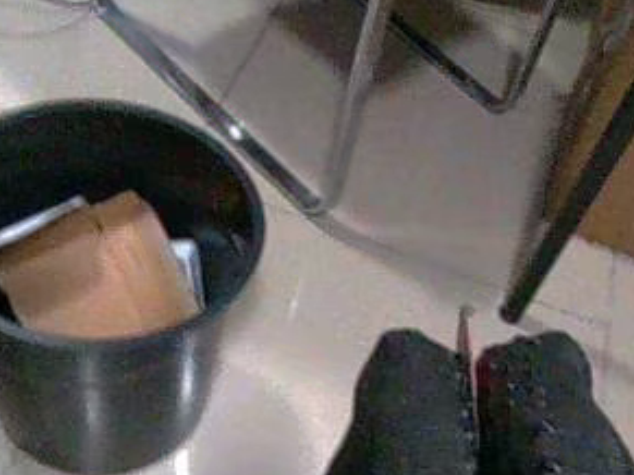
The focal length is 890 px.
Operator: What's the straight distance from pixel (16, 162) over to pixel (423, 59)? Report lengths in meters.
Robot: 0.704m.
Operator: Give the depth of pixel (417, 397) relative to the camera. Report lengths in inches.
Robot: 3.0in.
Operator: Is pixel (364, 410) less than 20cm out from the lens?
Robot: Yep.
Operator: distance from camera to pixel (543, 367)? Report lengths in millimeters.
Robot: 83mm.
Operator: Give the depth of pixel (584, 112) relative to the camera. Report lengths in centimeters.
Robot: 111.3cm.
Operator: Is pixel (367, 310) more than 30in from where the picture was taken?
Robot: Yep.
